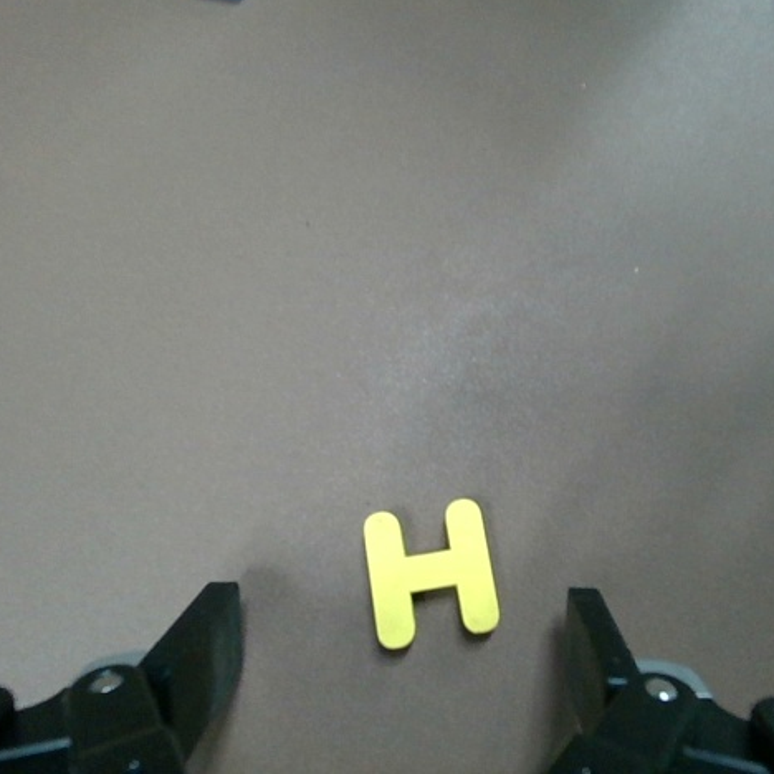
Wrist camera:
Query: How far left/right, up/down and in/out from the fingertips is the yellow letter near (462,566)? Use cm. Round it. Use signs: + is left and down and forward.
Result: [-1, -2, -1]
